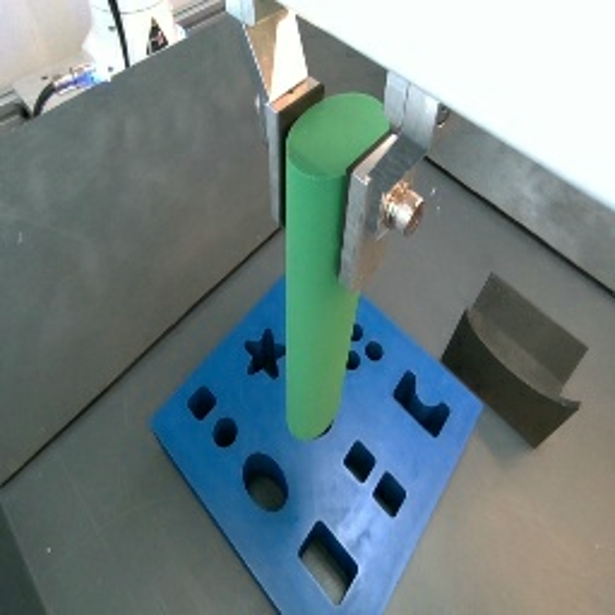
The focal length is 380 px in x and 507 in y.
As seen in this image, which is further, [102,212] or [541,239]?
[541,239]

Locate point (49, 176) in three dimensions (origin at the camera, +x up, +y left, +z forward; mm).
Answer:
(97, 244, 362)

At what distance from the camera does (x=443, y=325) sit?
468 mm

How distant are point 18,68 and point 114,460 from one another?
0.568 metres

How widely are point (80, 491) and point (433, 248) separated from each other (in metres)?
0.477

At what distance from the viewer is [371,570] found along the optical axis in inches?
11.75

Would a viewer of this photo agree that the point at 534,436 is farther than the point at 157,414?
Yes

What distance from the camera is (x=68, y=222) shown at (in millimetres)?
376

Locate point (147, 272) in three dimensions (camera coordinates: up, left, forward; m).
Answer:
(0.032, 0.174, 0.427)

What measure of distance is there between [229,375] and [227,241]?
16.1 centimetres

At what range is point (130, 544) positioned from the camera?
13.63 inches

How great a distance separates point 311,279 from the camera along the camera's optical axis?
14.6cm

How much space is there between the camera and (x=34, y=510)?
0.357 meters

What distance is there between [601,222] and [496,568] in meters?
0.375

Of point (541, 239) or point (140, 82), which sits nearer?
point (140, 82)

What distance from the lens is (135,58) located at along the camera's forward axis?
22.73 inches

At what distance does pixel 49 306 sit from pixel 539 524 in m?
0.510

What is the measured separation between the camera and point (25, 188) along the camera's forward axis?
351 mm

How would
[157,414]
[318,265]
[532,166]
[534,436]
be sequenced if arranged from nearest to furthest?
1. [318,265]
2. [157,414]
3. [534,436]
4. [532,166]

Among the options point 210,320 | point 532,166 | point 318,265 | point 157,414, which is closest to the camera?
point 318,265

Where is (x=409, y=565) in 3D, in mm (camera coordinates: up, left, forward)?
(-178, -101, 346)

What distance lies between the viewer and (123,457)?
38.2 cm

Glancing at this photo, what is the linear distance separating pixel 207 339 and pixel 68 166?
196 millimetres
